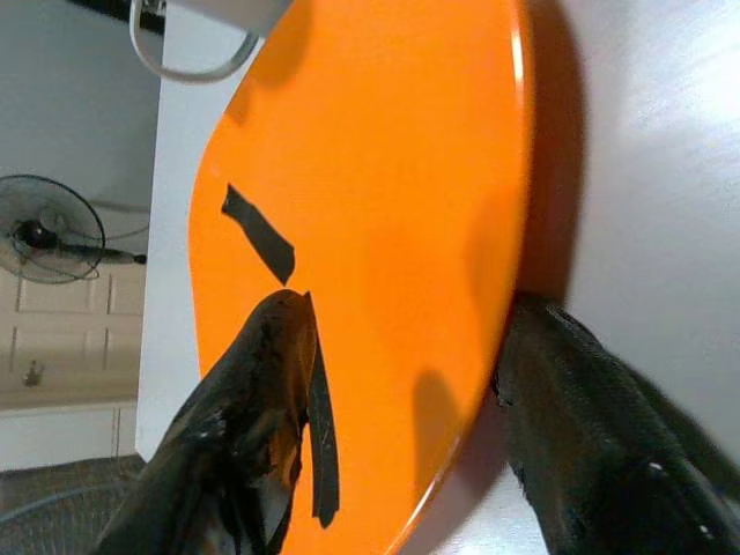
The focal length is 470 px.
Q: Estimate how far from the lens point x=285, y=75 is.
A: about 20.3 centimeters
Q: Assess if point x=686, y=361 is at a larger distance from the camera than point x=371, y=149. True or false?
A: false
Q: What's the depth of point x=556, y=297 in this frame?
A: about 9.5 centimeters
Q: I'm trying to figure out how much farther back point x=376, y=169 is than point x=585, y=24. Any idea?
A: about 4.8 centimeters
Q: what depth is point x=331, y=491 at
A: about 13.9 centimeters
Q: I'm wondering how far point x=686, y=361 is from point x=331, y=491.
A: about 10.2 centimeters
